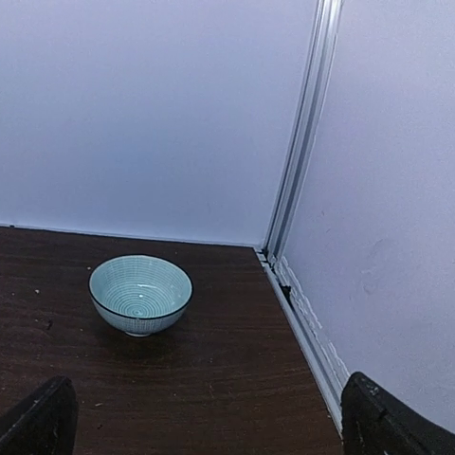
Please report the distance between the fingertips and the small striped bowl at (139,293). (in mm) Answer in JSON.
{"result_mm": 285}
